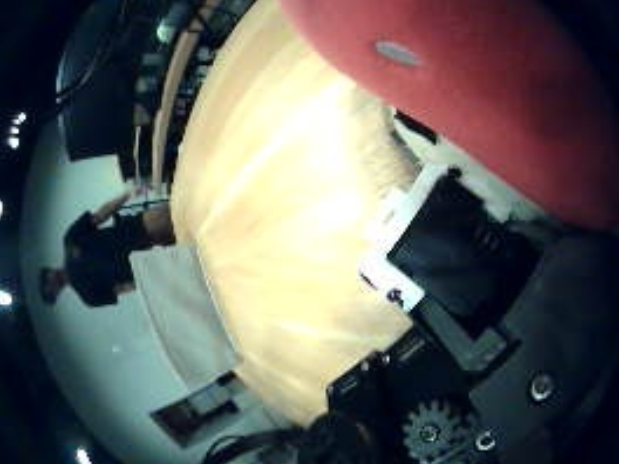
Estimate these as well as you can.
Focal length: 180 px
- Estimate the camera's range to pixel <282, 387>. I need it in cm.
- Approximately 24.5cm
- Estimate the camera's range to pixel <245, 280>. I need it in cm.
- Approximately 22.0cm
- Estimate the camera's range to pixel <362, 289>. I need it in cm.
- Approximately 10.2cm
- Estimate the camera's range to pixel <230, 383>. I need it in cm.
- Approximately 201.9cm
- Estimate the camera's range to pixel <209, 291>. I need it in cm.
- Approximately 36.3cm
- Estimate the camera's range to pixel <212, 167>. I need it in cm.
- Approximately 23.2cm
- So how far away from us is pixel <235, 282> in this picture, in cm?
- Approximately 24.7cm
